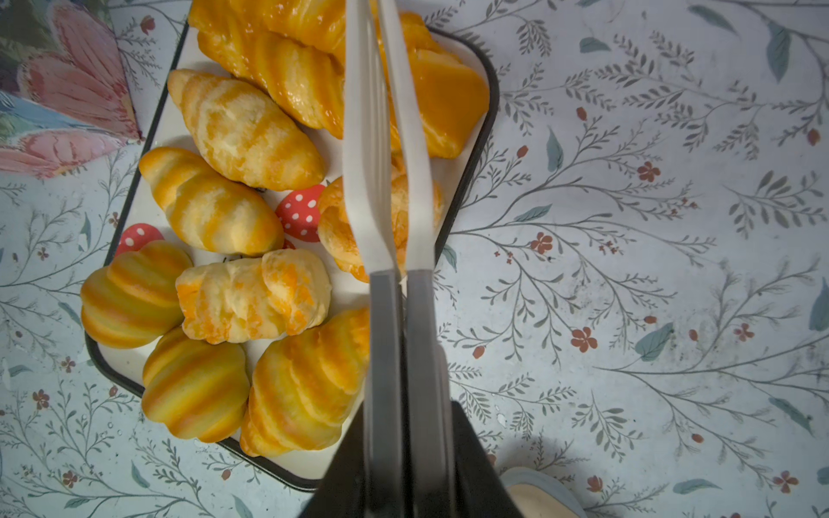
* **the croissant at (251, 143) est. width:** 0.064 metres
